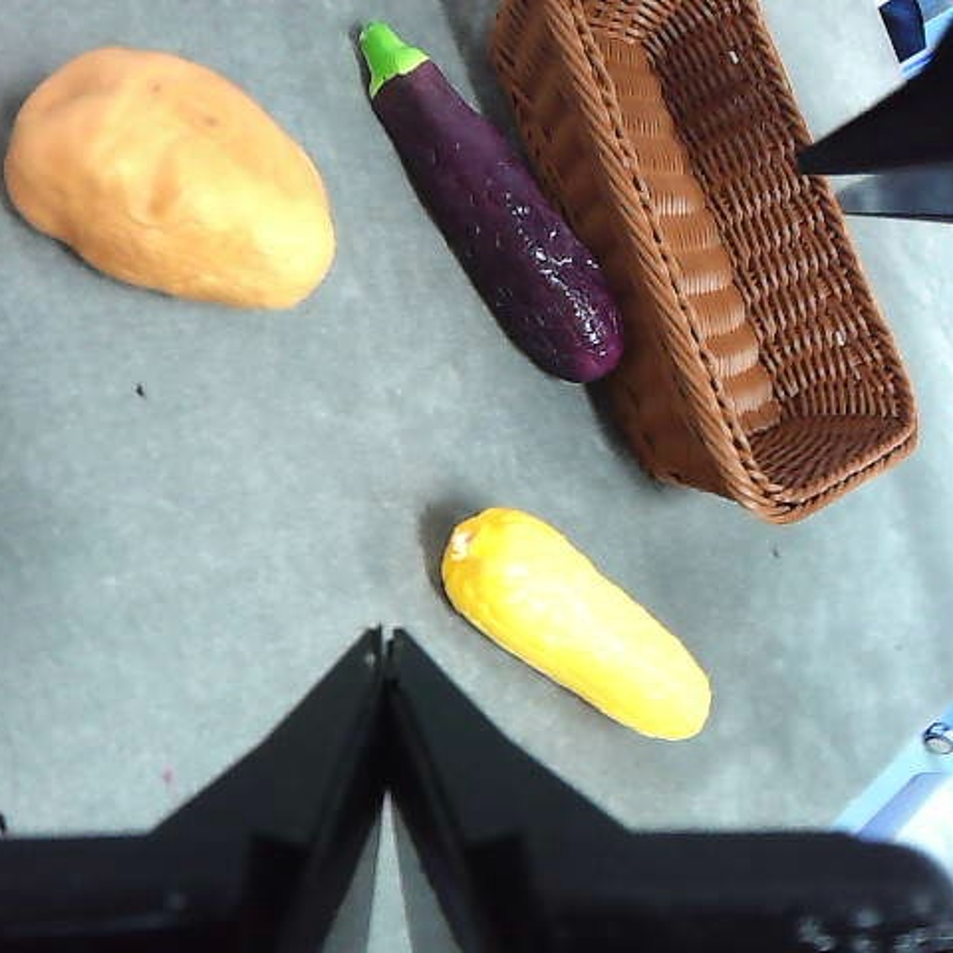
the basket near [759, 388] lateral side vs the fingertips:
right
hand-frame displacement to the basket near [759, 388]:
right 19.8 cm; down 5.1 cm; forward 34.9 cm
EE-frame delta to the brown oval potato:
left 6.1 cm; up 6.6 cm; forward 13.0 cm
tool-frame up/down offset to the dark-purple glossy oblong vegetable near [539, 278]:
up 2.2 cm
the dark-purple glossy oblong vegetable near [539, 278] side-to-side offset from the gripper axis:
right 6.0 cm
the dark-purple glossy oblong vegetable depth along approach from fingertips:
24.0 cm
